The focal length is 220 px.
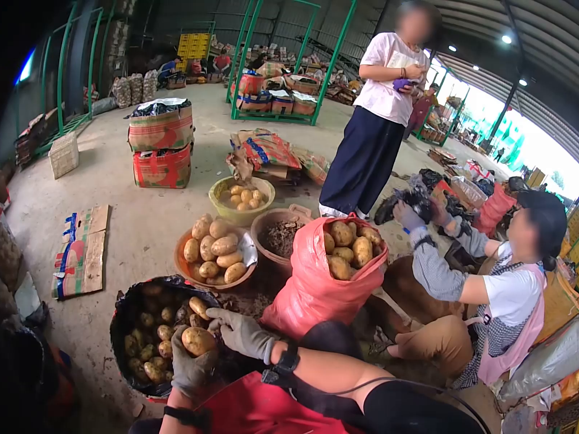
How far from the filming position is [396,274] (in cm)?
117.4

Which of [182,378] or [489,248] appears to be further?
[489,248]

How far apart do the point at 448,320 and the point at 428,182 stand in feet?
7.75

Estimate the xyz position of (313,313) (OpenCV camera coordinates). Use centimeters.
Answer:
(7.9, 33.8, 72.3)

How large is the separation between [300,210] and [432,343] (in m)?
0.98

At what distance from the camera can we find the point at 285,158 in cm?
160.9

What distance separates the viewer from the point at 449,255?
1.17 metres

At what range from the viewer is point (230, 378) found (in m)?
0.55

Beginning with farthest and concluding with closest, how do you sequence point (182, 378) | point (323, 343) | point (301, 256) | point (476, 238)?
point (476, 238) > point (301, 256) > point (323, 343) > point (182, 378)

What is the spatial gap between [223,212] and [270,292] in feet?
1.74

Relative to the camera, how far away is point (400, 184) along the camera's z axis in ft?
7.63

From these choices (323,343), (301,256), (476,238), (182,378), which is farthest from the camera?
(476,238)

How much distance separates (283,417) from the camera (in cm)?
39.7

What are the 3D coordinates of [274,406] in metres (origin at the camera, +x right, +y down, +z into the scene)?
(-0.063, 0.496, 0.432)

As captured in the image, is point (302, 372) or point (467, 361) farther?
point (467, 361)

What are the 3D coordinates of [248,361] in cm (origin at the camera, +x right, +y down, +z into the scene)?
(-17.0, 51.7, 67.9)

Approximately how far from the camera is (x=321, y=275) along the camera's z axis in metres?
0.56

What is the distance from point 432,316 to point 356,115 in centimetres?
122.9

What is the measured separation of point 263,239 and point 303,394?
2.688 ft

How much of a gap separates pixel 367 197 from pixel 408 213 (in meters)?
0.73

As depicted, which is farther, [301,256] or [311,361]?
[301,256]

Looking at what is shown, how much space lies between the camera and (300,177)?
1.69 metres

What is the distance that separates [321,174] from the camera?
164.9 centimetres
